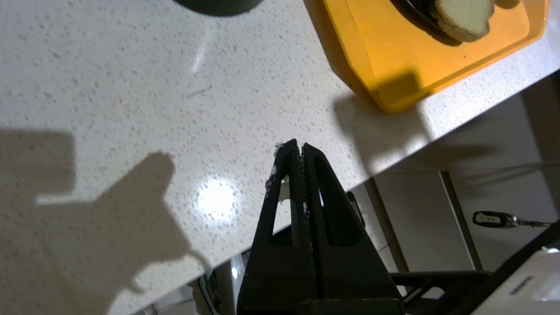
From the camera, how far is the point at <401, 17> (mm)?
Roughly 388 millimeters from the viewpoint.
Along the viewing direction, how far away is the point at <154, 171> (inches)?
Roughly 10.3 inches from the viewpoint.
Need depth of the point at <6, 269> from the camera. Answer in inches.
Depth: 8.5 inches.
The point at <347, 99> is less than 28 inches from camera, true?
Yes
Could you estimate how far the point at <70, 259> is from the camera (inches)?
It's about 9.1 inches away.
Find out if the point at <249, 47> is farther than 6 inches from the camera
Yes
